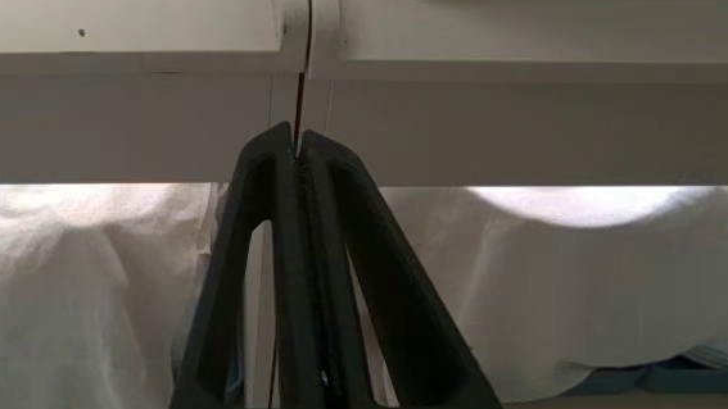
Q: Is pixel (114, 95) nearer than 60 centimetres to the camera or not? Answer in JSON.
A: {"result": true}
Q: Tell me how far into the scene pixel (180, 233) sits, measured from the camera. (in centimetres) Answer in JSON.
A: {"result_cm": 73.1}
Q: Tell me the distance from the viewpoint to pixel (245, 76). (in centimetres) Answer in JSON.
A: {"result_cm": 44.7}
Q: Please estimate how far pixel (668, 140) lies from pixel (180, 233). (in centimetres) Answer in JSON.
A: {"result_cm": 40.3}
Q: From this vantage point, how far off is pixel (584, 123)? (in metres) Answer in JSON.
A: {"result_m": 0.505}
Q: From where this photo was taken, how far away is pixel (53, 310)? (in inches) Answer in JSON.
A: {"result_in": 27.8}
